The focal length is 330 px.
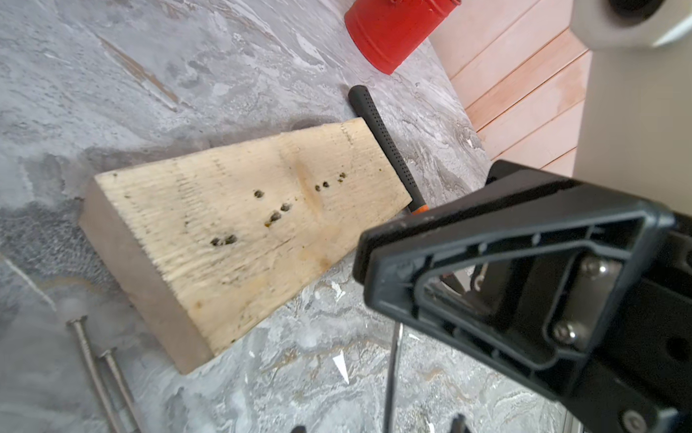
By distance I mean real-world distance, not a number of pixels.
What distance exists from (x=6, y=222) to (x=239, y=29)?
214 mm

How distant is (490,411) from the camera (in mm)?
289

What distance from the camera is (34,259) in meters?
0.14

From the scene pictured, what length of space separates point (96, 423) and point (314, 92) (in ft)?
0.91

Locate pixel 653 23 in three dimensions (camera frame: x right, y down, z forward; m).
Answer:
(0.079, -0.046, 0.082)

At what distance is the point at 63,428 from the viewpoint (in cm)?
12.6

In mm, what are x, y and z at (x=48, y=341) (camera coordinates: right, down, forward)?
(-112, 45, 135)

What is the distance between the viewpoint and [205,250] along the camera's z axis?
148mm

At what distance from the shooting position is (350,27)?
43.2cm

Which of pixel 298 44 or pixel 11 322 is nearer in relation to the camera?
pixel 11 322

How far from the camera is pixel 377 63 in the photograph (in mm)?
441

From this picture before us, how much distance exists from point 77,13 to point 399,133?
0.29 meters

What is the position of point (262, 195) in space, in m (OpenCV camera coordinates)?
(-0.043, -0.010, 0.181)

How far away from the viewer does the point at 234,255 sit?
0.15 meters

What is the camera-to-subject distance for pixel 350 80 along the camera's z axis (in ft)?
1.27

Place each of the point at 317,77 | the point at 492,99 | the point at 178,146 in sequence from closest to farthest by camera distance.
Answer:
the point at 178,146 → the point at 317,77 → the point at 492,99

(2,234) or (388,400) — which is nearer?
(2,234)

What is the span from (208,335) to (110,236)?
0.182ft

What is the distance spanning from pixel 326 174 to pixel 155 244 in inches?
4.38

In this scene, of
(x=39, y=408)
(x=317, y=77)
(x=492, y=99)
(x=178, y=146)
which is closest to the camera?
(x=39, y=408)

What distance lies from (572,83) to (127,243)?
2.384 feet

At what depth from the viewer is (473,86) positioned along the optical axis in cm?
70.9

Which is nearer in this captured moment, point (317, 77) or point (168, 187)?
point (168, 187)
